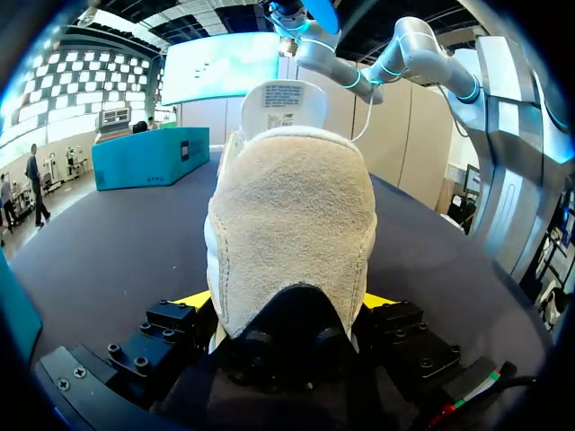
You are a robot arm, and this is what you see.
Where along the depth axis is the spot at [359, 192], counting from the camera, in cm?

7.0 cm

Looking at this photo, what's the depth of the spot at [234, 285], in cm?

6.8 cm

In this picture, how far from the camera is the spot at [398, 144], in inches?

78.3 in

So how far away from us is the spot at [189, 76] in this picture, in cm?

110.8 cm

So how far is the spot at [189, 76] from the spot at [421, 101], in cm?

270.0 cm

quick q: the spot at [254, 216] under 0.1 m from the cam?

yes

